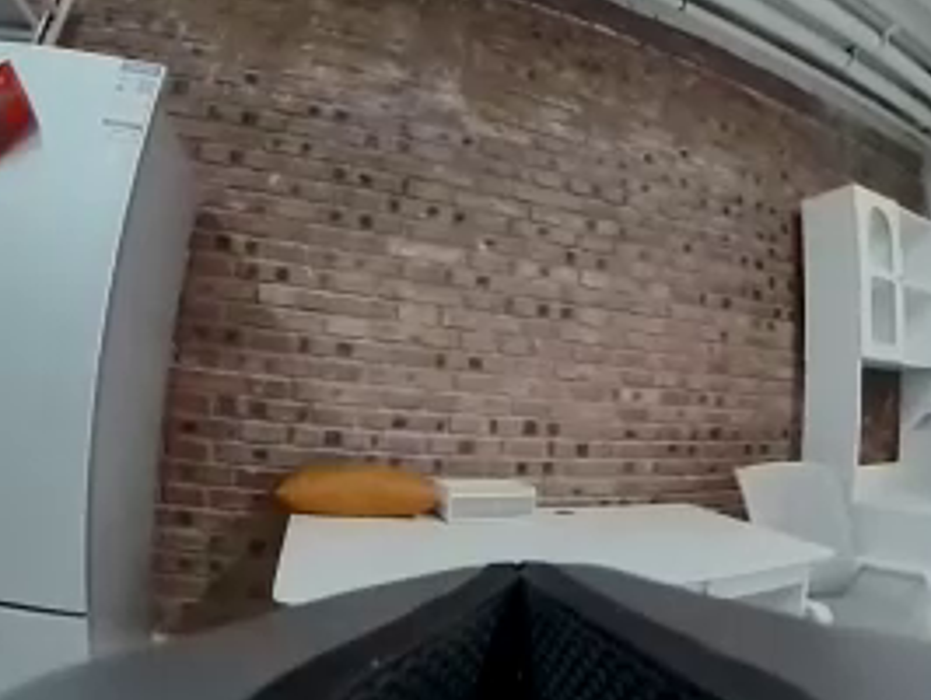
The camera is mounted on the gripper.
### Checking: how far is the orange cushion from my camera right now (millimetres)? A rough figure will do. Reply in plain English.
I'd estimate 1175 millimetres.

